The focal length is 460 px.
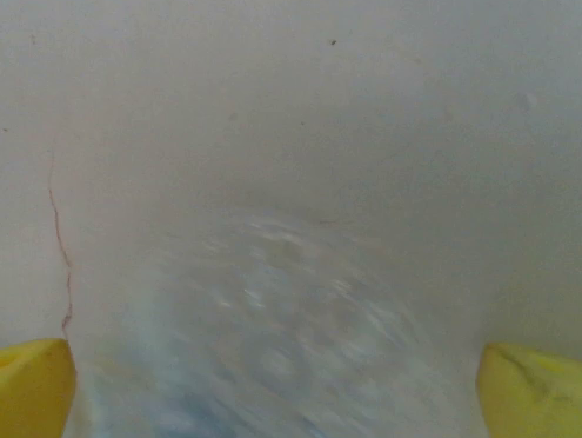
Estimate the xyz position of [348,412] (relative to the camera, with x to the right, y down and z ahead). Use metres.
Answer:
(0.014, 0.048, 0.118)

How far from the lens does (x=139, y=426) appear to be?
0.149 m

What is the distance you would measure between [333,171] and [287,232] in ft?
0.060

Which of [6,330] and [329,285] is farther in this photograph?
[6,330]

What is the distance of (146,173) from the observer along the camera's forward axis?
0.111m

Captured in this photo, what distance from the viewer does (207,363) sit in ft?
0.421

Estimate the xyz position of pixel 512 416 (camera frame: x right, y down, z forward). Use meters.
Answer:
(0.040, 0.036, 0.086)

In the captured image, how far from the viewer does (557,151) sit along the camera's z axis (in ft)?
0.266

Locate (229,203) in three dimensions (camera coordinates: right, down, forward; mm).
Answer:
(-14, -4, 106)

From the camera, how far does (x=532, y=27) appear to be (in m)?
0.075

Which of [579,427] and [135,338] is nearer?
[579,427]

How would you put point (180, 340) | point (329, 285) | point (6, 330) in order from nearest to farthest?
1. point (329, 285)
2. point (180, 340)
3. point (6, 330)

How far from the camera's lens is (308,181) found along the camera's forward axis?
0.098m

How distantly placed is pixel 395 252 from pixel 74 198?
8.5 centimetres

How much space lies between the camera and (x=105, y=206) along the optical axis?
4.69 inches

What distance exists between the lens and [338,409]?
0.119 metres

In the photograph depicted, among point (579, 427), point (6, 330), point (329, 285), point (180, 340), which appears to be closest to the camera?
point (579, 427)

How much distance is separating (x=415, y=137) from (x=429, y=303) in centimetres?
3.6

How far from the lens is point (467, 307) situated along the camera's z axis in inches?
3.84

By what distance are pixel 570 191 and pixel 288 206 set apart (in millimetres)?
53

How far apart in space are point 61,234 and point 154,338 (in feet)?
0.130

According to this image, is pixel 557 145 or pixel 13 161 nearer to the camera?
pixel 557 145
